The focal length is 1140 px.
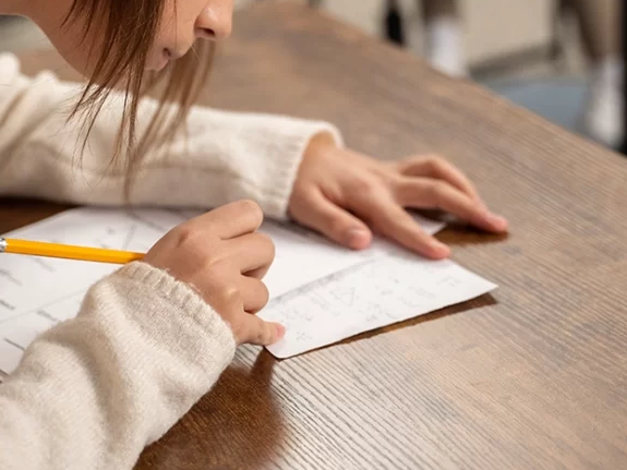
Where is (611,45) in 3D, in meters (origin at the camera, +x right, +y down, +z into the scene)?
(0.59, -0.38, 2.32)

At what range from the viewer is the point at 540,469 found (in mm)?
646

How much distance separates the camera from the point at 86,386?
25.7 inches

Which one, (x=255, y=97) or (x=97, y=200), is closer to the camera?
(x=97, y=200)

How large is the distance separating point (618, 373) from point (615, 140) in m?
1.56

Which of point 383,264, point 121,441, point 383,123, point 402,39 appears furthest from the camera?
point 402,39

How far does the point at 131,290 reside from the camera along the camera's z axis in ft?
2.29

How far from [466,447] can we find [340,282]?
20 cm

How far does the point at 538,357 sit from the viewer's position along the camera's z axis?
2.44ft

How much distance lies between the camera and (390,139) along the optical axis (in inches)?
41.3

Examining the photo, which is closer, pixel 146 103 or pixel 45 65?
pixel 146 103

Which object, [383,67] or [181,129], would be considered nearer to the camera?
[181,129]

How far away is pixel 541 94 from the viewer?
248 centimetres

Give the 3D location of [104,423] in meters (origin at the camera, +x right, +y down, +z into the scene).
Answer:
(-0.12, 0.11, 0.64)

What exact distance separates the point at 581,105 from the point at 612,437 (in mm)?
1812

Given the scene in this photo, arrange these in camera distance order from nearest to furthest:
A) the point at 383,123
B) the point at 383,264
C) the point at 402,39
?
the point at 383,264, the point at 383,123, the point at 402,39

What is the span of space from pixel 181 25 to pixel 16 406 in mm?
281

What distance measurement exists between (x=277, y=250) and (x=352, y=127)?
23 cm

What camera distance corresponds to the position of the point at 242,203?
0.80 m

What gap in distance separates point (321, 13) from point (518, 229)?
1.70 ft

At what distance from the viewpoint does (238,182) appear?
3.04 ft

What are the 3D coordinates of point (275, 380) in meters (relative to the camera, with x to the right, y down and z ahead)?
(-0.02, 0.09, 0.73)

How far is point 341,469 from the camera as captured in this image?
651 mm
